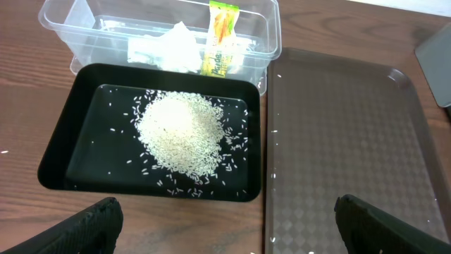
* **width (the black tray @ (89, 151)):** 0.185 m
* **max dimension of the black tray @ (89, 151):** 0.276 m
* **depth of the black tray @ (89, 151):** 0.323 m
